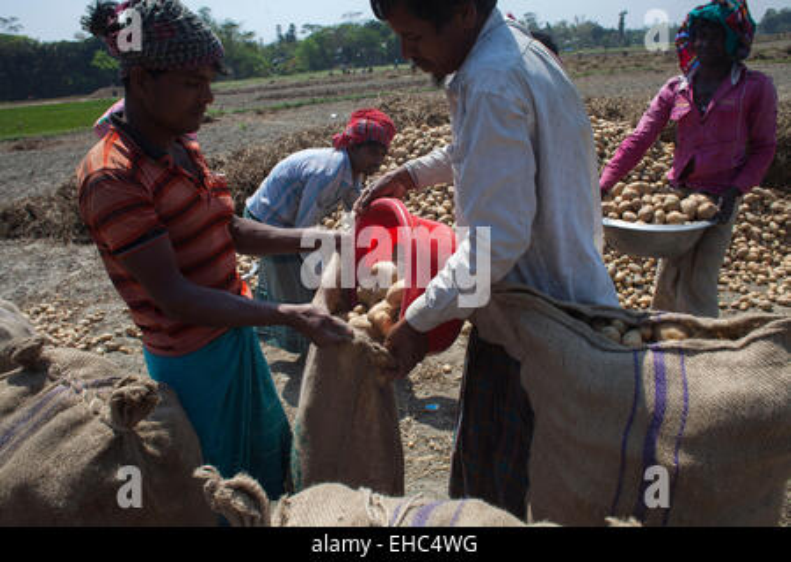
- more remote of the man wearing head wrap at 313,202 and the jute sack at 343,508: The man wearing head wrap.
- the metal bowl at 653,237 depth from viewpoint: 10 ft.
- the spot at 187,44 depth value: 6 ft.
- the spot at 412,418 distance to camera: 11 ft.
- measured depth of the spot at 721,353: 6 ft.
- the spot at 58,376 z-depth: 7 ft.
